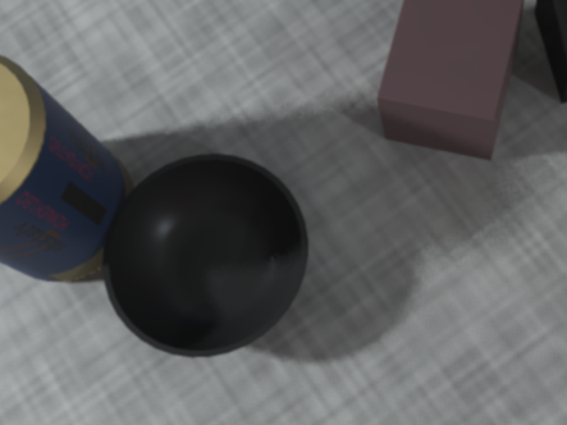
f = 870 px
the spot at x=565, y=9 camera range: 380mm
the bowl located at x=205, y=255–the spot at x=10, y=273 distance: 101mm
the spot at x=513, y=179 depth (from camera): 415mm
